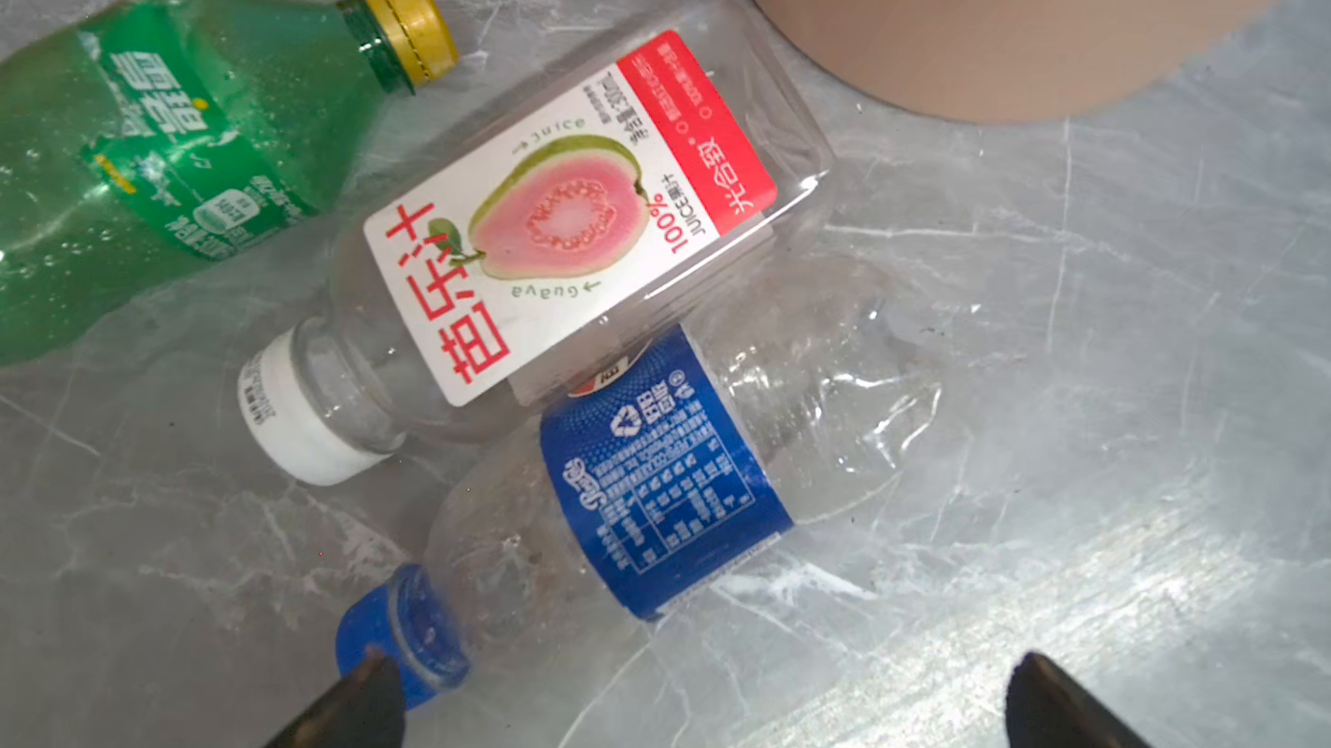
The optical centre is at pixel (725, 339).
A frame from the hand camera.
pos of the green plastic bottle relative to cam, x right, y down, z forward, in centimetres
[-13.2, -4.6, 15.3]
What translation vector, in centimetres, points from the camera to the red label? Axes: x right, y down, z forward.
[-0.5, -5.2, 15.5]
